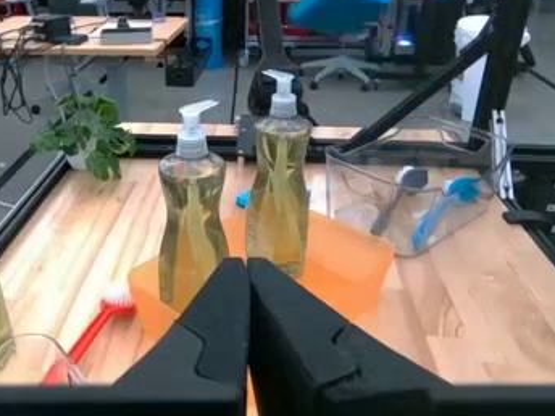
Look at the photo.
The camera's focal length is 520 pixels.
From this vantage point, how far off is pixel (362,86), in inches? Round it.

approximately 161 in

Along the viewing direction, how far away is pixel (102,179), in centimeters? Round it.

approximately 82 cm

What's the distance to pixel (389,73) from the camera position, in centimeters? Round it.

approximately 410 cm

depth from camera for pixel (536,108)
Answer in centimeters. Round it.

approximately 373 cm

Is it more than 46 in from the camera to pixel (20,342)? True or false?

false

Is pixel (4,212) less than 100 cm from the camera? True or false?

false

